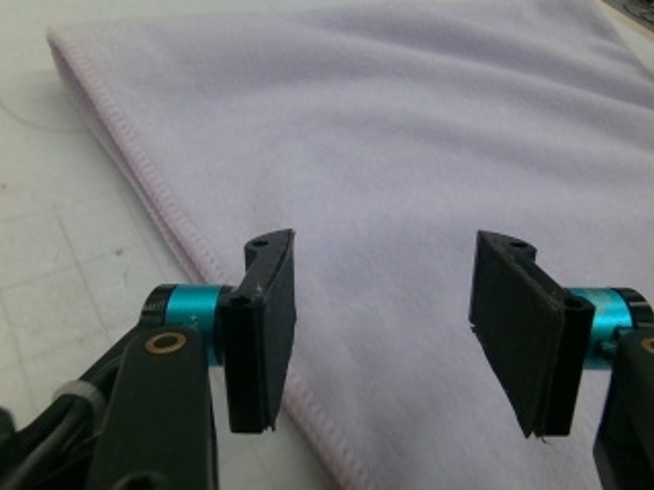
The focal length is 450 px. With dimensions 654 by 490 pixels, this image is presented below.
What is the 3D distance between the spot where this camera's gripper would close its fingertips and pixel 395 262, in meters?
0.042

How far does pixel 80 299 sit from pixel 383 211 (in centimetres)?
10.5

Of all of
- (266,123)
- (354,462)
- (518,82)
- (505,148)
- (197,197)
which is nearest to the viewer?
(354,462)

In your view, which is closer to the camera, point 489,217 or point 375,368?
point 375,368

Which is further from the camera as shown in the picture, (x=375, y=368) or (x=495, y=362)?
(x=375, y=368)

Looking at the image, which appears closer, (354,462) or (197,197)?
(354,462)

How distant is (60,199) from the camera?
0.482ft

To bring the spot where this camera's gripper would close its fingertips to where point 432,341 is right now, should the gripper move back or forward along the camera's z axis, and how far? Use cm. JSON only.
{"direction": "forward", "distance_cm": 2.9}

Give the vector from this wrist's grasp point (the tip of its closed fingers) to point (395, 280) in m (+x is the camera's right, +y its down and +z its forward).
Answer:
(0.010, 0.005, 0.035)

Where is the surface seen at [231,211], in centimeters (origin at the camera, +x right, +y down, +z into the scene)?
(-3.2, -1.1, 15.2)

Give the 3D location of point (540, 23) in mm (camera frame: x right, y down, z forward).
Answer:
(151, -157, 307)

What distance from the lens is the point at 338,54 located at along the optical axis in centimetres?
21.7

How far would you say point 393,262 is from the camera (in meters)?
0.154

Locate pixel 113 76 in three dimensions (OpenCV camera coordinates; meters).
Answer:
(-0.083, -0.066, 0.174)

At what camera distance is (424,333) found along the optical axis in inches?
5.61

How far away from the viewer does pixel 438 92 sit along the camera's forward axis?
0.751 ft

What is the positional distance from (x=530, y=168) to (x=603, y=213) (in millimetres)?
41

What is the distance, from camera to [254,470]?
0.109m

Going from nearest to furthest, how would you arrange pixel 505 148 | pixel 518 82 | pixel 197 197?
pixel 197 197
pixel 505 148
pixel 518 82

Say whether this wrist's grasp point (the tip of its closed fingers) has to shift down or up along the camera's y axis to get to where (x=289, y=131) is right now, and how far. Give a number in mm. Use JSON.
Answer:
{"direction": "up", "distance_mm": 55}

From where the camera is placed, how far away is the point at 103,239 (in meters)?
0.141

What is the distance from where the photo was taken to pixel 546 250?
7.23 inches

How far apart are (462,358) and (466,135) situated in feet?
0.396

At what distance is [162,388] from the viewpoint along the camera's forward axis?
0.060 m

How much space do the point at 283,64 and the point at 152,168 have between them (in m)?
0.084

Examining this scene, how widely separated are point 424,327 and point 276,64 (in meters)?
0.135
